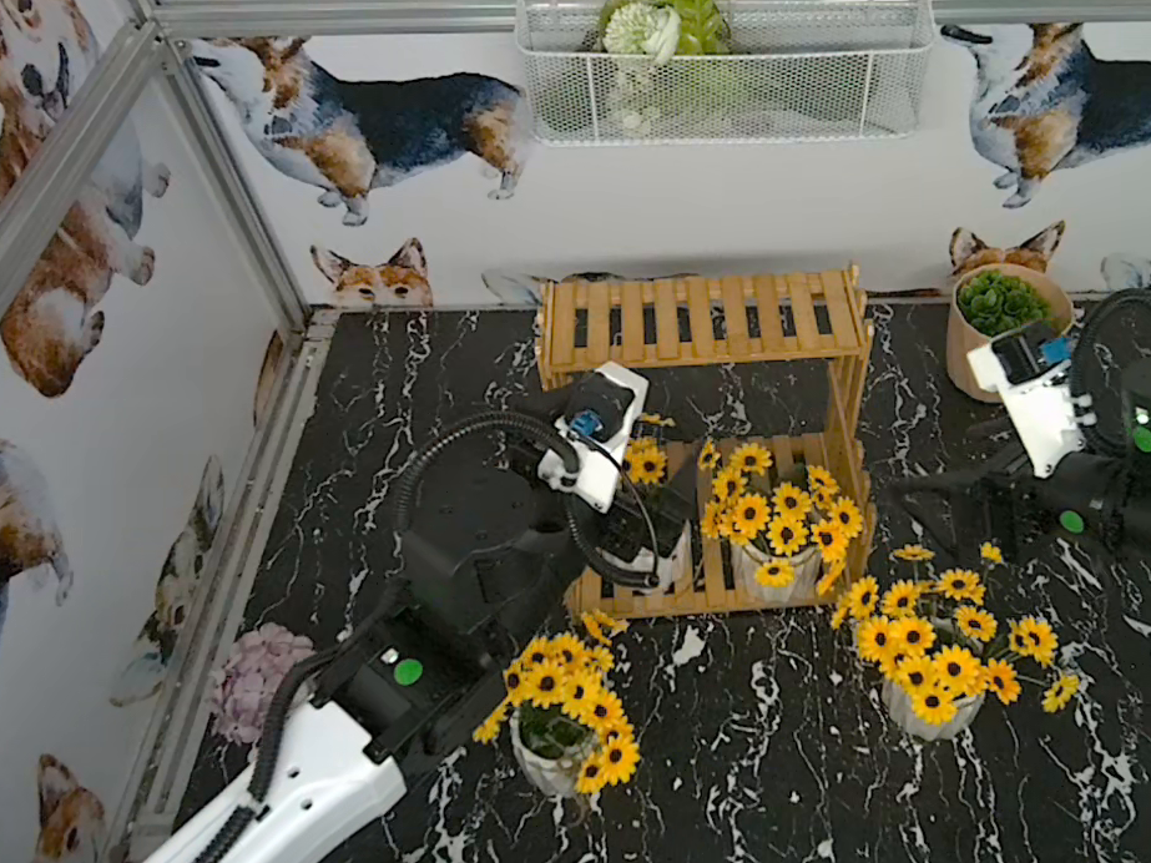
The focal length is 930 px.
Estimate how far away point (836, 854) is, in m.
0.81
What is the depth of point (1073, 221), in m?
1.20
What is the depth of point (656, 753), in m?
0.87
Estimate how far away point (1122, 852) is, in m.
0.81
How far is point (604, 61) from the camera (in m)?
0.86
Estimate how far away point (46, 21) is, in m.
0.80
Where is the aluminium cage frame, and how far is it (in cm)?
(69, 154), 78.7 cm
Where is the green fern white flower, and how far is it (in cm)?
(677, 9), 83.5 cm
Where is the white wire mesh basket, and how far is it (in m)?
(834, 59), 0.860 m
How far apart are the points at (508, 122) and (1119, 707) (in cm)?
88.4
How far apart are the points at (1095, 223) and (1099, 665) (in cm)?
56.5
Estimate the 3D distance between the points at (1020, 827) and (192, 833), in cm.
67.0
